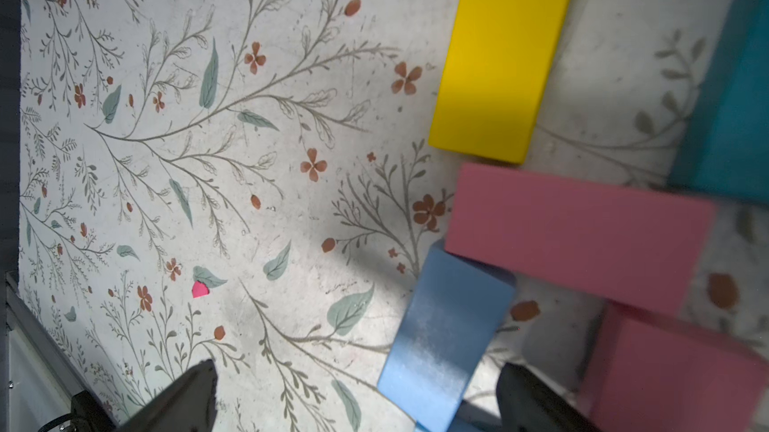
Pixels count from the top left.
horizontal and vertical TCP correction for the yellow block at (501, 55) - right 1.6in, then up 3.4in
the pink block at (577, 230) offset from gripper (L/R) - right 2.4in
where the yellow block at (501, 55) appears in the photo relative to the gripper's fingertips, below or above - above
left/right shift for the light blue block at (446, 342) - right 1.1in
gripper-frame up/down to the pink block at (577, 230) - up 1.8in
